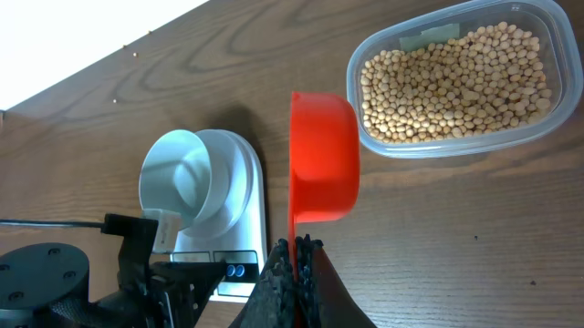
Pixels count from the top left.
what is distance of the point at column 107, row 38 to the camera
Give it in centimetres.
~56.9 centimetres
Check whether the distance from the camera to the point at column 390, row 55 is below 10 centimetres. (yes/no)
no
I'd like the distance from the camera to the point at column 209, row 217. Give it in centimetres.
~34.4 centimetres
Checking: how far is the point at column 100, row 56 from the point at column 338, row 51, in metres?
~0.536 metres
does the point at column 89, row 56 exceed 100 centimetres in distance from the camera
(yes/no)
no
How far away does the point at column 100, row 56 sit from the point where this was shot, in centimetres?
~62.1 centimetres
